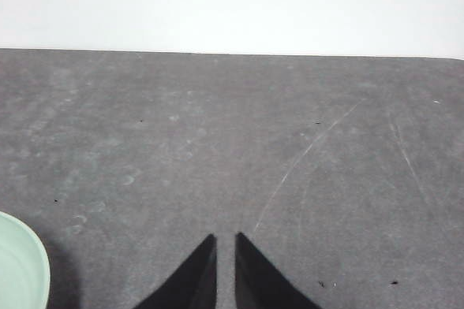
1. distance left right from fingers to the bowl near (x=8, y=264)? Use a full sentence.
The arm's lateral step to align the jaws with the bowl is 0.149 m left.
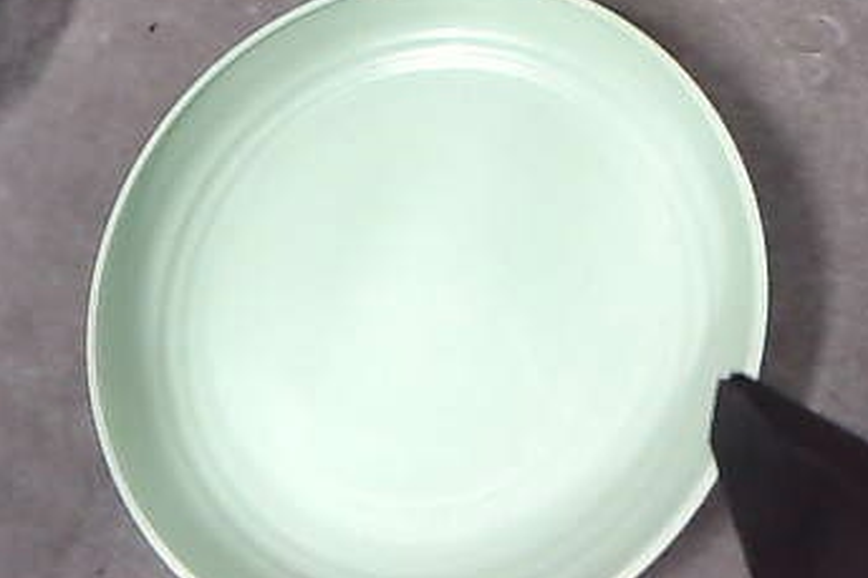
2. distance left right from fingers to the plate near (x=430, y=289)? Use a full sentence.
The arm's lateral step to align the jaws with the plate is 0.040 m right.
